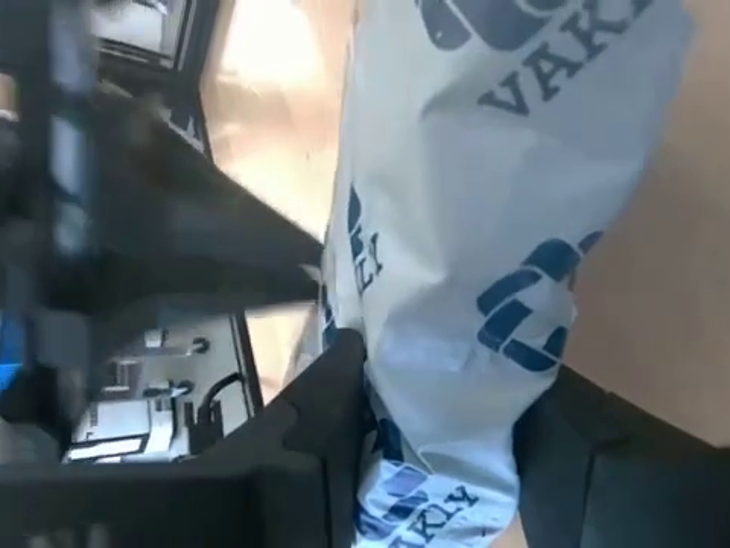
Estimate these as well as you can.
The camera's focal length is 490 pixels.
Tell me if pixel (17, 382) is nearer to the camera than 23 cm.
Yes.

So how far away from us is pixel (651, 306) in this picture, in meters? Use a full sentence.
The estimated depth of pixel (651, 306) from the camera is 0.121 m.

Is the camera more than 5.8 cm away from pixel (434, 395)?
Yes.

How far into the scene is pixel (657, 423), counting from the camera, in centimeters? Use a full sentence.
From the viewpoint of this photo, pixel (657, 423) is 6.4 cm away.

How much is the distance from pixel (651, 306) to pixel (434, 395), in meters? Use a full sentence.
The segment joining pixel (651, 306) and pixel (434, 395) has a length of 0.077 m.

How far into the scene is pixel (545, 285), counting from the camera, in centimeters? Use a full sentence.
Pixel (545, 285) appears at a camera distance of 7.2 cm.

